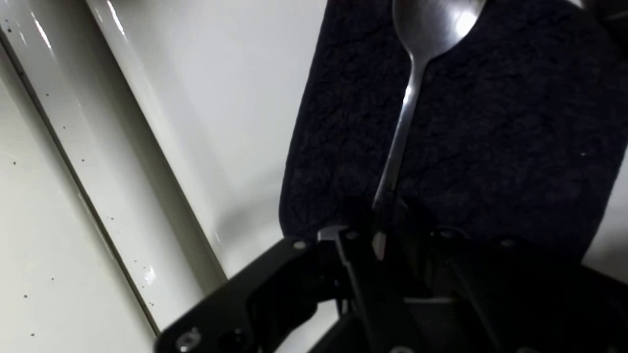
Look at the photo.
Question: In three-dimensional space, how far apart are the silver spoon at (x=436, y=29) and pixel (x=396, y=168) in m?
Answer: 0.063 m

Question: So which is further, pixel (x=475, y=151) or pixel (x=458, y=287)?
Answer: pixel (x=475, y=151)

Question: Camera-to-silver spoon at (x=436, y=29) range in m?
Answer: 0.155 m

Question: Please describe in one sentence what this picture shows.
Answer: A black gripper is positioned at the handle of a shiny metal spoon, which lies over a dark cloth on a glossy white surface.

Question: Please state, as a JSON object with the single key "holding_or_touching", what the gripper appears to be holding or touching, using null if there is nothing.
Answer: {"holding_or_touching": "handle of a metal spoon"}

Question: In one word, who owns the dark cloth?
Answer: Unknown

